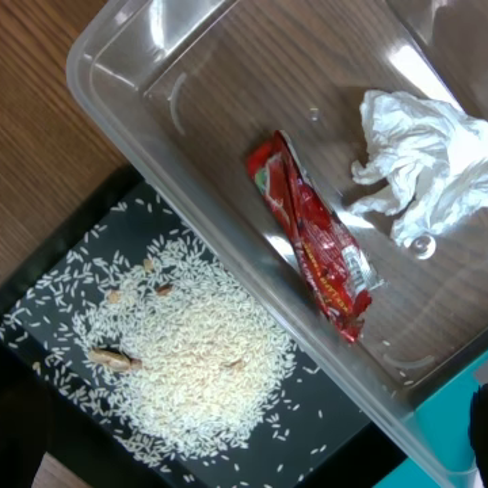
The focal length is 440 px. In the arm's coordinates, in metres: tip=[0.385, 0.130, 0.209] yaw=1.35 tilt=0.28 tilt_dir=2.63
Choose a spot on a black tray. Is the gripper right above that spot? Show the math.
Black tray: at (357, 465)
Going straight down, the gripper lands at: (242, 269)
Gap right in the image ≈ 0.089 m
Gap up in the image ≈ -0.172 m
Image right, in the arm's axes = (cos(yaw), sin(yaw)) = (cos(1.35), sin(1.35)) = (0.219, 0.976)
Image up, in the arm's axes = (-sin(yaw), cos(yaw)) = (-0.976, 0.219)
Move = gap right × image right + gap up × image up = 0.089 × (0.219, 0.976) + (-0.172) × (-0.976, 0.219) = (0.187, 0.049) m
Goal = tip + move = (0.385, 0.130) + (0.187, 0.049) = (0.572, 0.179) m
Length of the move = √(0.187² + 0.049²) = 0.193 m
Lined up (within 0.02 m)? 0.193 ≥ 0.02, so no
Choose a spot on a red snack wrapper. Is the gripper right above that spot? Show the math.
Red snack wrapper: at (338, 273)
Going straight down, the gripper lands at: (242, 269)
Gap right in the image ≈ 0.064 m
Gap up in the image ≈ -0.019 m
Image right, in the arm's axes = (cos(yaw), sin(yaw)) = (cos(1.35), sin(1.35)) = (0.219, 0.976)
Image up, in the arm's axes = (-sin(yaw), cos(yaw)) = (-0.976, 0.219)
Move = gap right × image right + gap up × image up = 0.064 × (0.219, 0.976) + (-0.019) × (-0.976, 0.219) = (0.033, 0.058) m
Goal = tip + move = (0.385, 0.130) + (0.033, 0.058) = (0.418, 0.188) m
Length of the move = √(0.033² + 0.058²) = 0.067 m
Lined up (within 0.02 m)? 0.067 ≥ 0.02, so no
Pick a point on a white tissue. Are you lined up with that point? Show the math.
White tissue: at (446, 167)
Going straight down, the gripper lands at: (242, 269)
Gap right in the image ≈ 0.116 m
Gap up in the image ≈ 0.049 m
Image right, in the arm's axes = (cos(yaw), sin(yaw)) = (cos(1.35), sin(1.35)) = (0.219, 0.976)
Image up, in the arm's axes = (-sin(yaw), cos(yaw)) = (-0.976, 0.219)
Move = gap right × image right + gap up × image up = 0.116 × (0.219, 0.976) + 0.049 × (-0.976, 0.219) = (-0.022, 0.124) m
Goal = tip + move = (0.385, 0.130) + (-0.022, 0.124) = (0.363, 0.254) m
Length of the move = √((-0.022)² + 0.124²) = 0.126 m
Lined up (within 0.02 m)? 0.126 ≥ 0.02, so no
